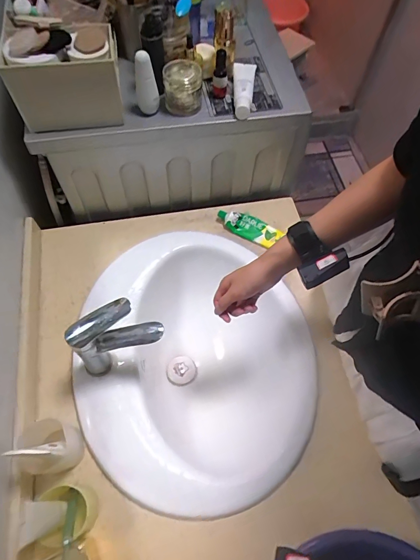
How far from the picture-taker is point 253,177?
0.854 m

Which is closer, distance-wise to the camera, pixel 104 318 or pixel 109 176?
pixel 104 318

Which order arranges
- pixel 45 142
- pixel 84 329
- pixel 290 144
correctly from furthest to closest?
pixel 290 144, pixel 45 142, pixel 84 329

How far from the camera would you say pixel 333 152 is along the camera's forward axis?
1.993 meters

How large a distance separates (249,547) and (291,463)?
0.144 meters

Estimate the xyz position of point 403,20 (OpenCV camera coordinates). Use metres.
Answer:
(0.784, -1.050, 1.459)

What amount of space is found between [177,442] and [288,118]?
27.32 inches

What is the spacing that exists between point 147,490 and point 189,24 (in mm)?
857

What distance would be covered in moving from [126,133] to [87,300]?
0.348 m

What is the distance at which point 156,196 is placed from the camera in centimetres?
84.8

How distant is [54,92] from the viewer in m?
0.660

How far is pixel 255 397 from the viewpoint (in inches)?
29.41

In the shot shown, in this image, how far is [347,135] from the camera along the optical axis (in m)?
2.023

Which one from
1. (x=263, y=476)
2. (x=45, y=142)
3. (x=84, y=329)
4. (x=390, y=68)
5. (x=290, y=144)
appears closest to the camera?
(x=84, y=329)

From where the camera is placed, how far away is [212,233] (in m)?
0.847

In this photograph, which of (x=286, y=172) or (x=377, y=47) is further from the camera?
(x=377, y=47)

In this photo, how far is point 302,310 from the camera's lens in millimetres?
735

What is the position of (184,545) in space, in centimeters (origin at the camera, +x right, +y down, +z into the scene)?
(-4.1, 41.4, 56.2)

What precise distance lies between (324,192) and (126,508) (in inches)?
65.71

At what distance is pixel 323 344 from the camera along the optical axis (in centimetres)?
71.0

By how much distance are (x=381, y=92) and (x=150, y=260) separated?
147.1cm

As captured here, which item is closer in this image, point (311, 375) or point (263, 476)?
point (263, 476)

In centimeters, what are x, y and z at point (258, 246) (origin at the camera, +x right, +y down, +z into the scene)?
(11.1, -7.8, 83.4)
